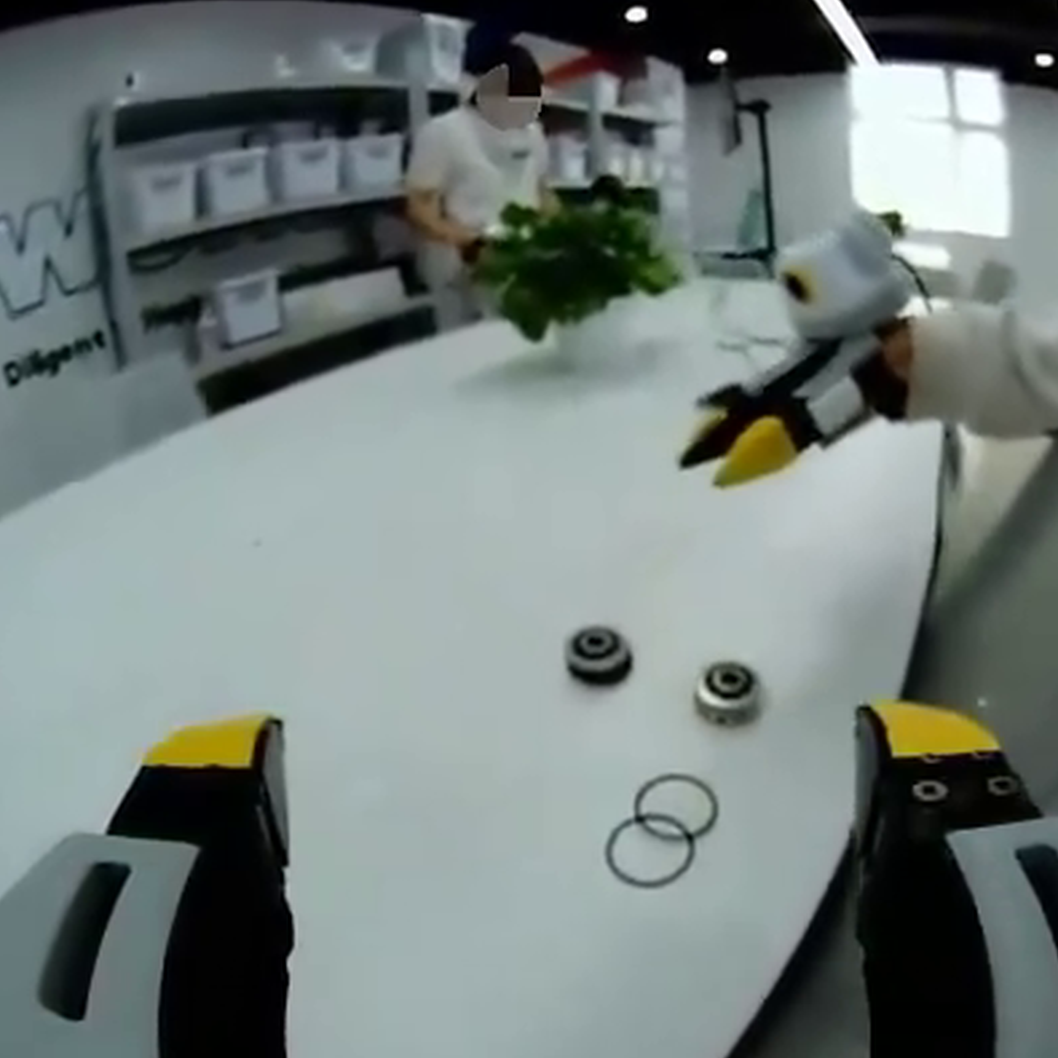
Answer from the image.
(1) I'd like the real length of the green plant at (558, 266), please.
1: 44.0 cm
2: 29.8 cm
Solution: 2
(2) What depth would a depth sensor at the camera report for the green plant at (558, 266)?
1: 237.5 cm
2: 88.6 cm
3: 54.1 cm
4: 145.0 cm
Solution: 2
